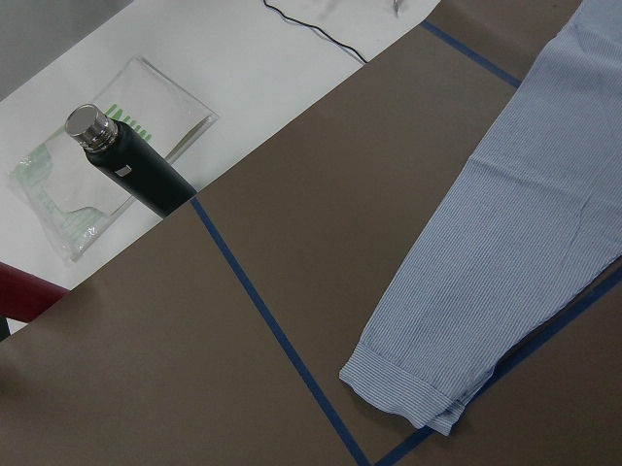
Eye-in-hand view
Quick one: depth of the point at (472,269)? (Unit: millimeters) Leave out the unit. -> 462
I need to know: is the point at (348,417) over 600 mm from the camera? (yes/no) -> No.
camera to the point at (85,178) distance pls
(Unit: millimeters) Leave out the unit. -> 838
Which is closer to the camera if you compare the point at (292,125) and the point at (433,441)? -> point at (433,441)
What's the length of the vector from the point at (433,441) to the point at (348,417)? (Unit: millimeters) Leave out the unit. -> 82
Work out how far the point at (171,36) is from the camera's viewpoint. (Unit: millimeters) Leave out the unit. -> 954
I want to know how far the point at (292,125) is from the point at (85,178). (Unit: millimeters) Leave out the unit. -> 454
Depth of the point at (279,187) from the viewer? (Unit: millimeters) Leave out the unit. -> 579
